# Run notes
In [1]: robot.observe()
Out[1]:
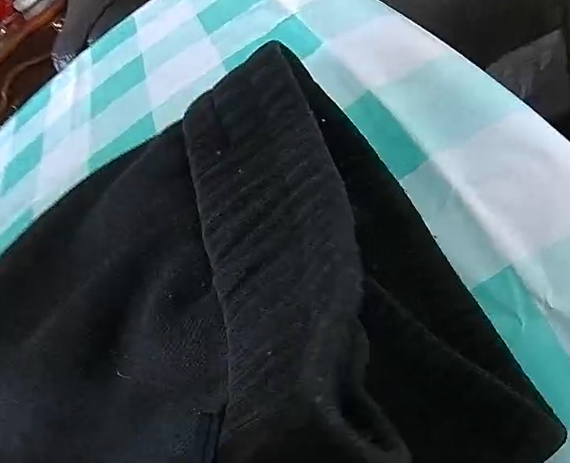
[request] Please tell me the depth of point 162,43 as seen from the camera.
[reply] 15.3 inches
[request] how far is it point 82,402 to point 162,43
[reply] 12.3 inches
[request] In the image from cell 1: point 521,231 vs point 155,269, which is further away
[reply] point 155,269
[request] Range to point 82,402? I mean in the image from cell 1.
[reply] 6.8 inches
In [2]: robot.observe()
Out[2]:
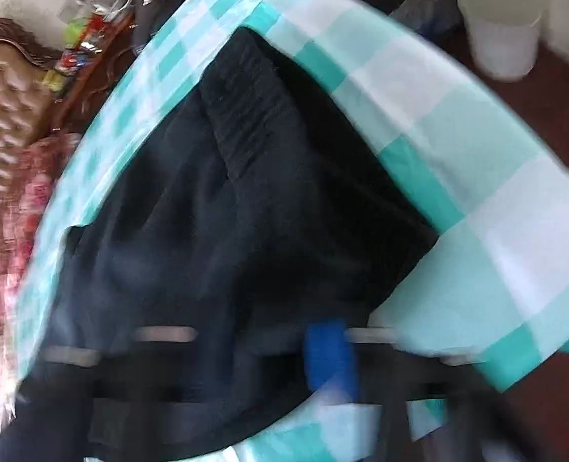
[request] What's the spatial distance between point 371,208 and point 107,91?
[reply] 46.8 inches
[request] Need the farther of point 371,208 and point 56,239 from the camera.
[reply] point 56,239
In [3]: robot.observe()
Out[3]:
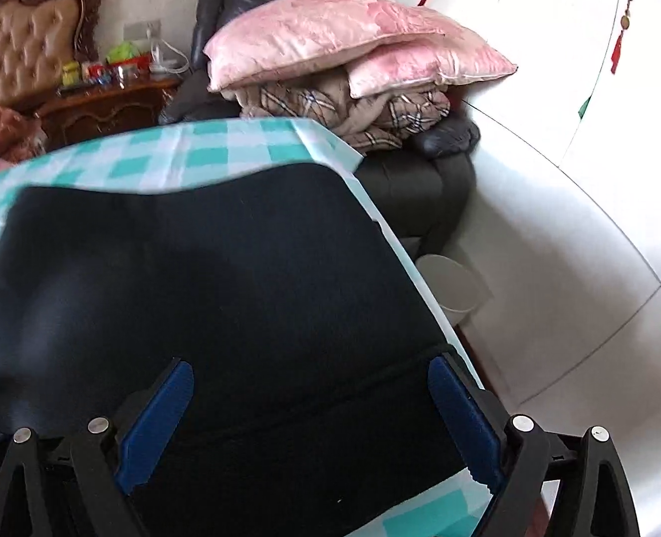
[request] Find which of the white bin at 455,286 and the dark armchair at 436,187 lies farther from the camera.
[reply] the white bin
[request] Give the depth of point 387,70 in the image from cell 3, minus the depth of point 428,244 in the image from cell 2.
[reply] 20.2 inches
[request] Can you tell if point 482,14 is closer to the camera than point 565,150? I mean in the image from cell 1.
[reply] no
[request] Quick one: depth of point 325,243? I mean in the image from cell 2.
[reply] 5.3 inches
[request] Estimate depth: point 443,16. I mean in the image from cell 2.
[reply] 23.9 inches
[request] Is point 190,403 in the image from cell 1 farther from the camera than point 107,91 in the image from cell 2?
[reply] no
